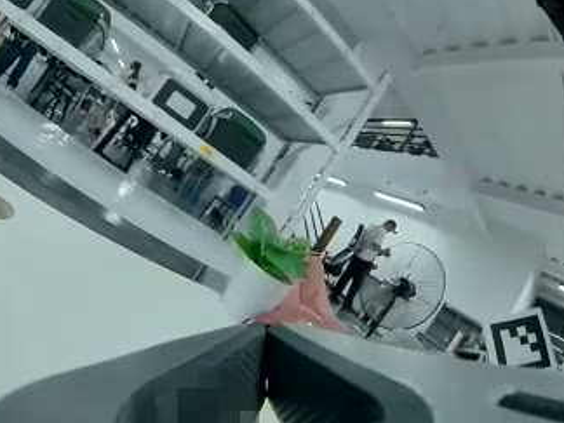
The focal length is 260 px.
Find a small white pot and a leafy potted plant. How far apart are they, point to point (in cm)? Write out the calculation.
Small white pot: at (253, 293), depth ≈ 40.1 cm
Leafy potted plant: at (274, 261), depth ≈ 41.4 cm
Gap in the image plane ≈ 5.8 cm
Depth gap = 41.4 − 40.1 = 1.3 cm
Straight-line distance = √(gap in the image plane² + depth gap²) = √(5.8² + 1.3²) = 5.9 cm
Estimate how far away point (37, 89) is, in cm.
283.5
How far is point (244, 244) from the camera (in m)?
0.423
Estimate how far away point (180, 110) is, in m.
1.097
